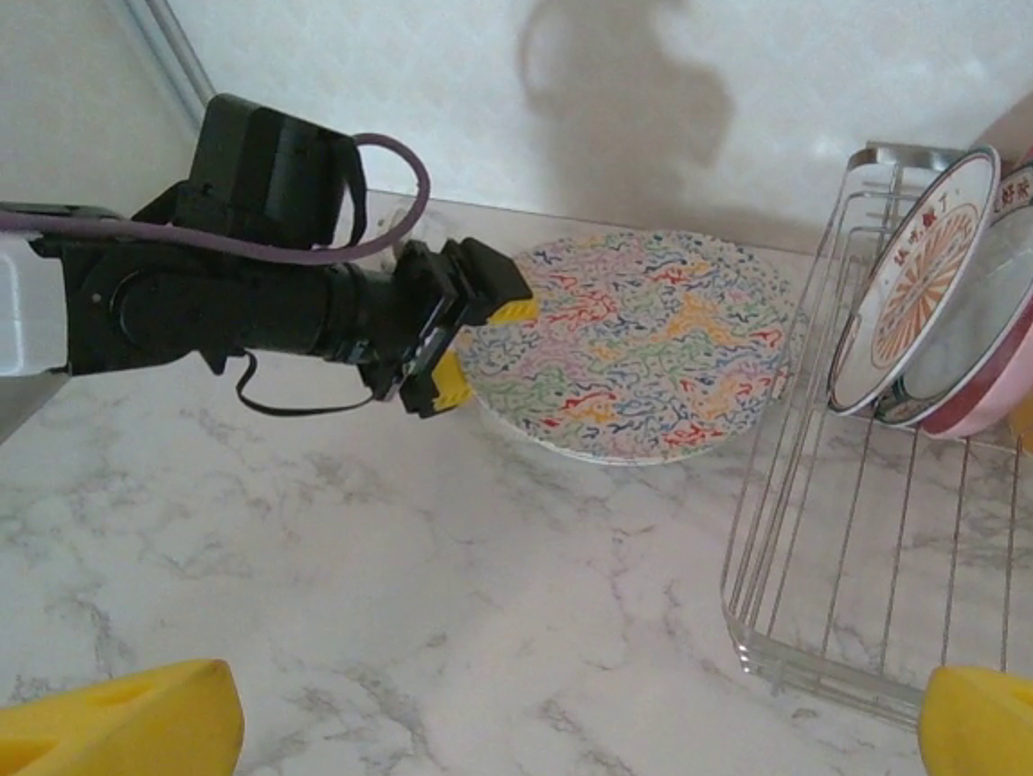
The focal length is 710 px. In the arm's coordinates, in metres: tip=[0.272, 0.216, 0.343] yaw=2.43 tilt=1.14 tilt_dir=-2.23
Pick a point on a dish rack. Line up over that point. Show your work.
Dish rack: pixel (893, 555)
Where the gripper would land: below the picture
Offset right in the picture ~ 0.157 m
Offset up in the picture ~ 0.196 m
Picture right, in the arm's axes = (cos(yaw), sin(yaw)) = (cos(2.43), sin(2.43)) = (-0.757, 0.653)
Picture up, in the arm's axes = (-sin(yaw), cos(yaw)) = (-0.653, -0.757)
Move = offset right * picture right + offset up * picture up = 0.157 * (-0.757, 0.653) + 0.196 * (-0.653, -0.757) = (-0.247, -0.046) m
New position = tip + move = (0.272, 0.216) + (-0.247, -0.046) = (0.025, 0.170) m
Distance to move = sqrt((-0.247)**2 + (-0.046)**2) = 0.251 m
Lined up before moving (within 0.02 m)? 0.251 >= 0.02, so no
